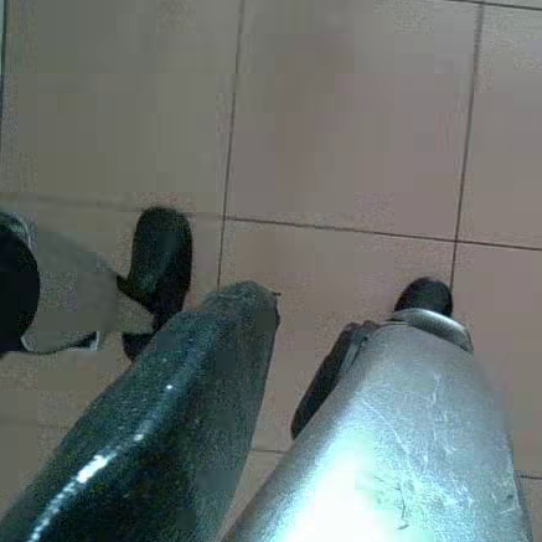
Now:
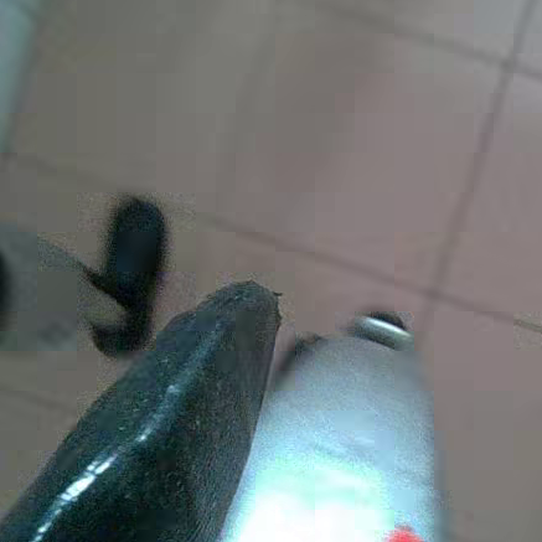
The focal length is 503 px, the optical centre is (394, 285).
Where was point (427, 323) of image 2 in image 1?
[452, 270]
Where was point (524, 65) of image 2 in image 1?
[494, 0]
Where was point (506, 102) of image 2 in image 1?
[485, 39]
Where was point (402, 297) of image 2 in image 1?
[422, 249]
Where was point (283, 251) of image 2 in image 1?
[299, 228]
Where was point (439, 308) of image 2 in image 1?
[461, 253]
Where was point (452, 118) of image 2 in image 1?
[435, 67]
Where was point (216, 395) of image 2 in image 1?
on the gripper
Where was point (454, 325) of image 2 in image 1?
[479, 267]
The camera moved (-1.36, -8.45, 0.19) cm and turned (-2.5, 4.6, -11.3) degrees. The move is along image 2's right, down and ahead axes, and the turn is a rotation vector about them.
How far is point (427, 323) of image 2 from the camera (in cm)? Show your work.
Match in image 1: (452, 270)
Lens distortion: small
With the camera's turn undone = (452, 270) rotated by (2.5, -4.6, 11.3) degrees = (416, 256)
Shift in y = 256 - 323 = -67 px
Pixels from centre = 256 - 285 = -29 px
Depth = (focal length · move down - pixels from centre · move ahead) / shift = (503 · (-8.45) - (-29) · 0.19) / (-67) = (-4250.35 - (-5.51)) / (-67) = -4244.84 / (-67) = 63.4 cm
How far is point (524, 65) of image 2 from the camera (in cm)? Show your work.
Match in image 1: (494, 0)
Lens distortion: small
With the camera's turn undone = (494, 0) rotated by (2.5, -4.6, 11.3) degrees = (511, -3)
Shift in y = -3 - 65 = -68 px
Pixels from centre = -3 - 285 = -288 px
Depth = (focal length · move down - pixels from centre · move ahead) / shift = (503 · (-8.45) - (-288) · 0.19) / (-68) = (-4250.35 - (-54.72)) / (-68) = -4195.63 / (-68) = 61.7 cm
